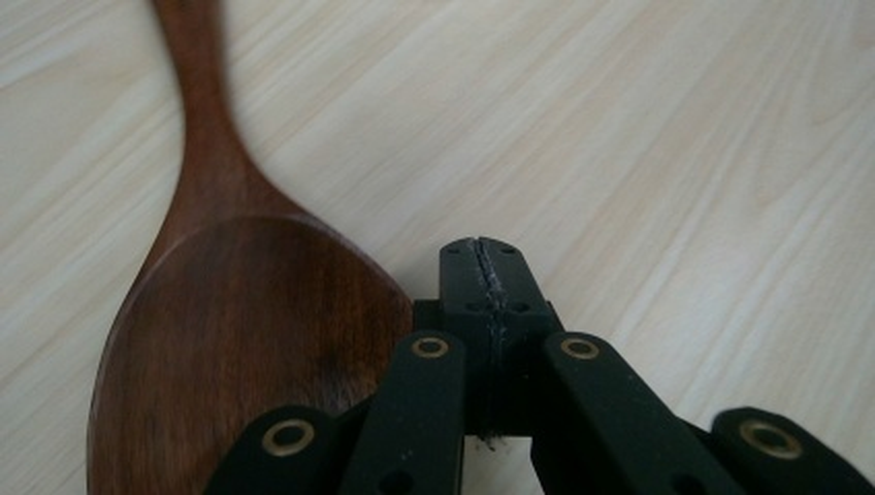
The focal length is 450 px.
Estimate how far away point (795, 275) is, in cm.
13.1
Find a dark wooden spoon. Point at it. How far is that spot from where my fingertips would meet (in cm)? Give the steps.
Where the fingertips would meet: pixel (475, 277), depth: about 11.4 cm
Dark wooden spoon: pixel (263, 320), depth: about 9.5 cm
Ahead = object depth - fingertip depth = 9.5 - 11.4 = -1.9 cm
Right of the fingertips: about -4.7 cm
Down from the fingertips: about 0.8 cm
Straight-line distance = sqrt(ahead^2 + right^2 + down^2) = sqrt((-1.9)^2 + (-4.7)^2 + 0.8^2) = 5.1 cm
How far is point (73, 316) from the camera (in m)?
0.112
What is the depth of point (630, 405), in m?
0.058
